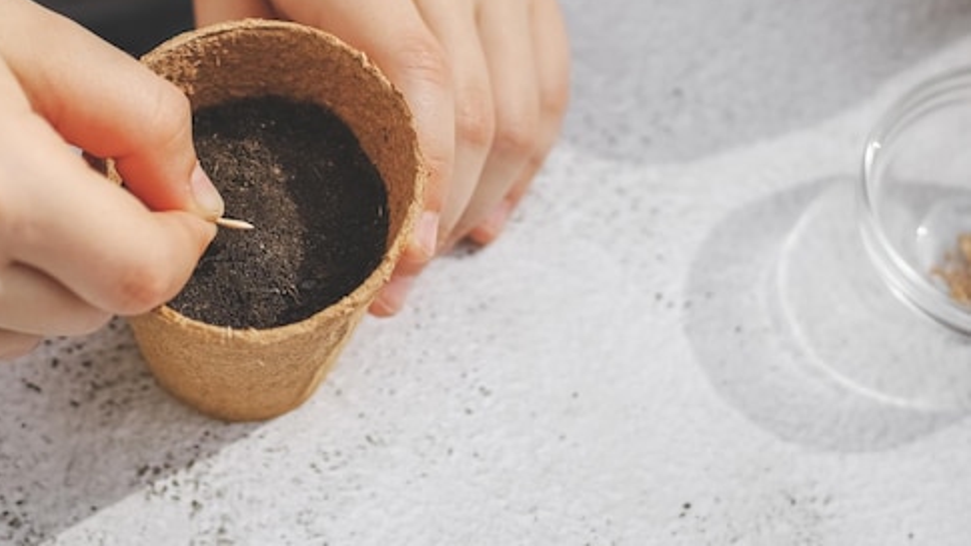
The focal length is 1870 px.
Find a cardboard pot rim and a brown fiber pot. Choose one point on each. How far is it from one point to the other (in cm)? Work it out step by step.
Cardboard pot rim: pixel (401, 227), depth ≈ 37.6 cm
Brown fiber pot: pixel (387, 145), depth ≈ 39.2 cm
Difference in the image plane ≈ 1.7 cm
Depth difference = 39.2 - 37.6 = 1.6 cm
Total distance = √(difference in the image plane² + depth difference²) = √(1.7² + 1.6²) = 2.3 cm
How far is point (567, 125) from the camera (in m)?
0.474
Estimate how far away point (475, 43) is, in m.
0.442
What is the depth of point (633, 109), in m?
0.476
